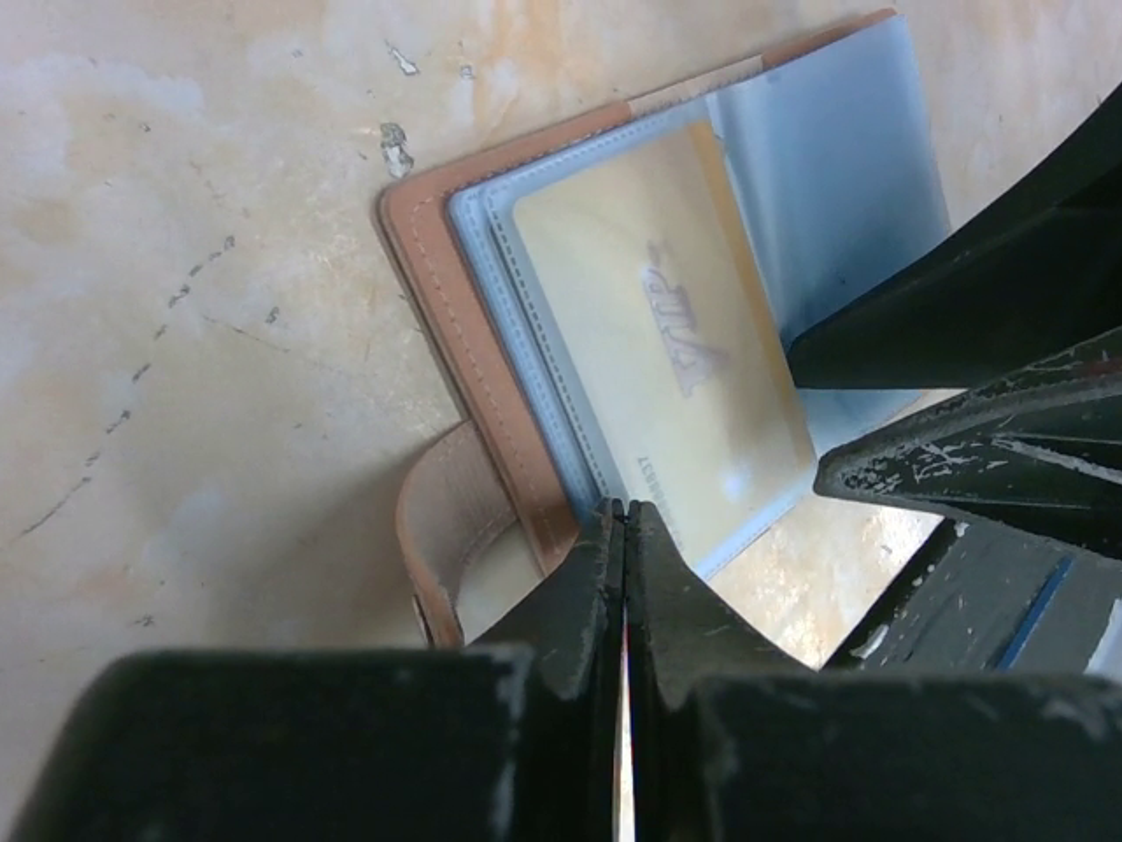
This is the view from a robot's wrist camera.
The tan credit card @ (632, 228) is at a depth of 0.151 m.
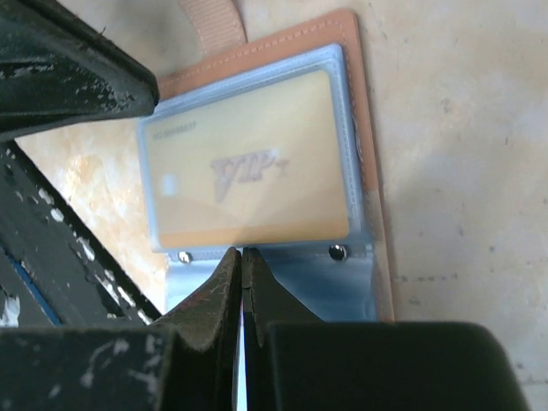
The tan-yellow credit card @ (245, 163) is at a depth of 0.142 m.
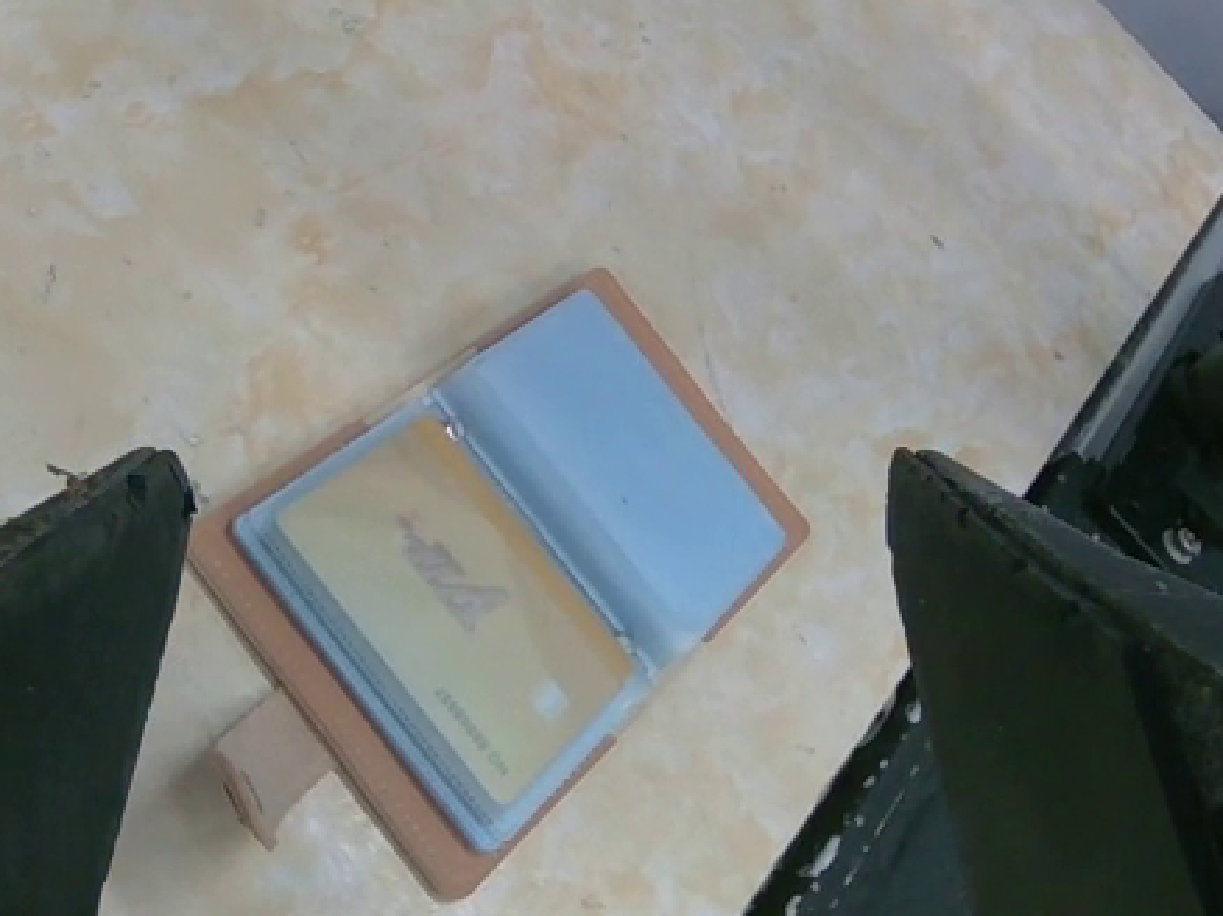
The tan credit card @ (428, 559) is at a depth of 0.296 m.
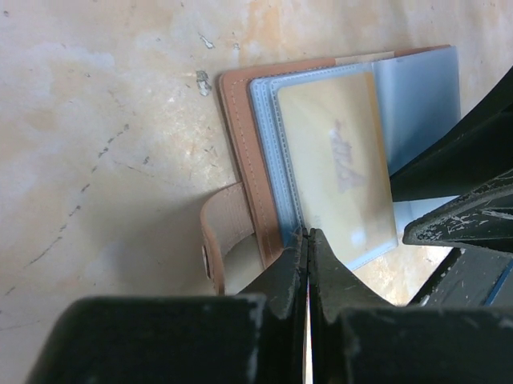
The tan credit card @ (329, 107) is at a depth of 0.154 m.
